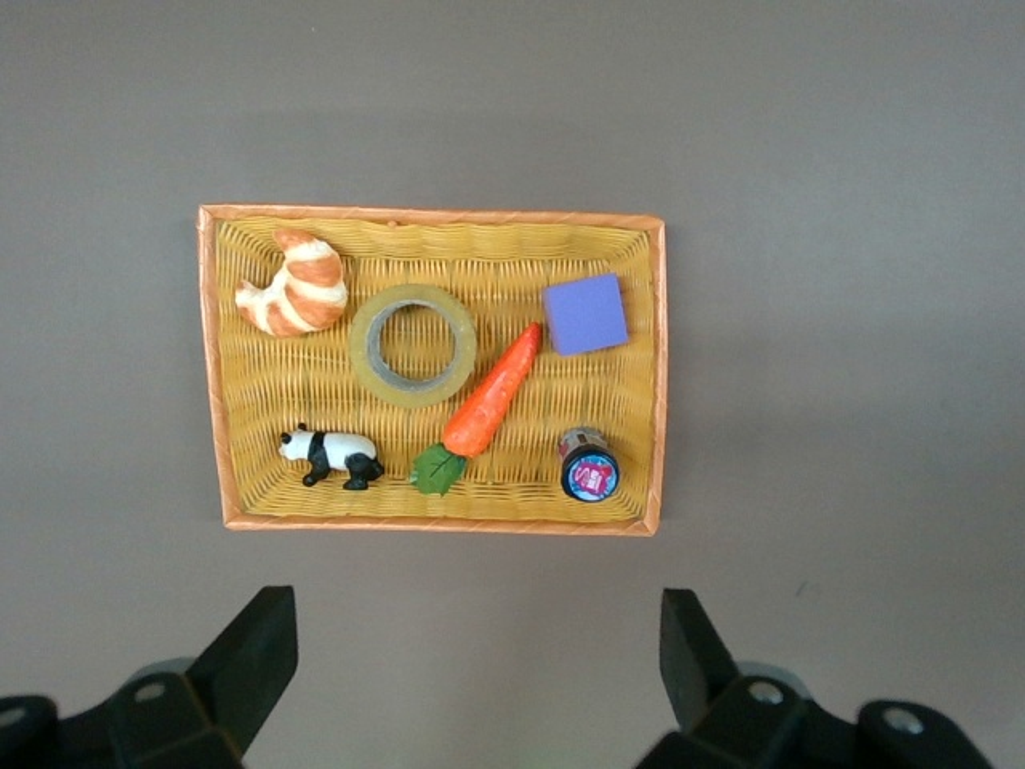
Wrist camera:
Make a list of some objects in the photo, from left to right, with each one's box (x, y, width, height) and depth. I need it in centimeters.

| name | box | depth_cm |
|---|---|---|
| yellow wicker basket | [197, 203, 471, 332] | 58.7 |
| toy croissant | [235, 229, 113, 109] | 53.7 |
| panda figurine | [279, 423, 105, 67] | 57.8 |
| tape roll | [349, 284, 128, 125] | 54.8 |
| orange toy carrot | [410, 322, 131, 173] | 57.2 |
| blue block | [543, 274, 85, 82] | 53.1 |

